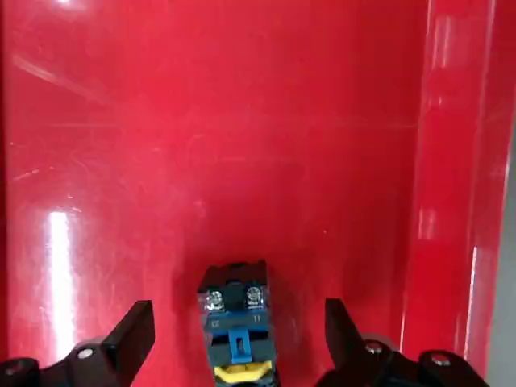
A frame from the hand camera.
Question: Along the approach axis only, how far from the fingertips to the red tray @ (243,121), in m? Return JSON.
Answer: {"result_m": 0.011}

